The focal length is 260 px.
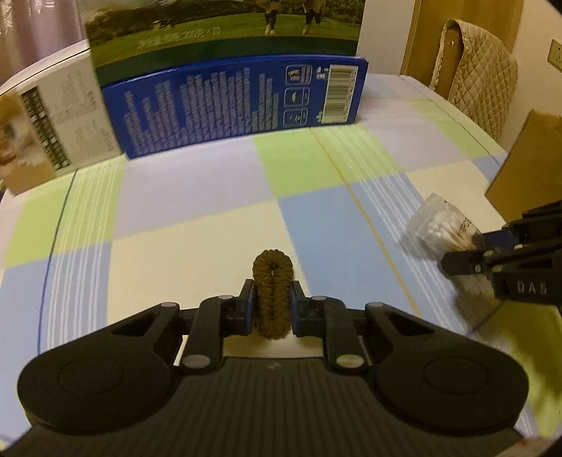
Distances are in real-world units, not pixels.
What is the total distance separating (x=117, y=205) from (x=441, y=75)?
0.677 meters

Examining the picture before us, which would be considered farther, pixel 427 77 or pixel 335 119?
pixel 427 77

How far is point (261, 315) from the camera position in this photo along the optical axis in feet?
0.474

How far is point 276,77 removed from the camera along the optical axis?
0.767 ft

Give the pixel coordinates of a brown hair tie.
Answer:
[272,267]

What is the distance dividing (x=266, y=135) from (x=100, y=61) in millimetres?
194

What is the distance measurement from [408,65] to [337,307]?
1.990 feet

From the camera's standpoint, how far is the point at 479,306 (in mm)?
159

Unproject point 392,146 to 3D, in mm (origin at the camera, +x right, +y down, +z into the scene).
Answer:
(142, -92, 283)

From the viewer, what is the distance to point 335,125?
30.2 centimetres

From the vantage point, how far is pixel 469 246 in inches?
6.03

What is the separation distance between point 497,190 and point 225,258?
0.995ft

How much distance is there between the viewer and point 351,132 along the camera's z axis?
0.971 feet

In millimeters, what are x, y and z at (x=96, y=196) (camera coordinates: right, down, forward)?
(-177, -26, 218)

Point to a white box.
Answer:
(53, 130)

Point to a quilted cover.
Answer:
[478,70]

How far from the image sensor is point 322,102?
0.271 metres

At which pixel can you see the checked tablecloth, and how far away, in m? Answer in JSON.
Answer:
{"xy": [193, 229], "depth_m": 0.200}

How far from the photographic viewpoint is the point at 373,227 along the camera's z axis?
20.7 centimetres

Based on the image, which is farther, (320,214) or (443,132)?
(443,132)

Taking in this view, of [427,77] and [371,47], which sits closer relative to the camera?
[427,77]
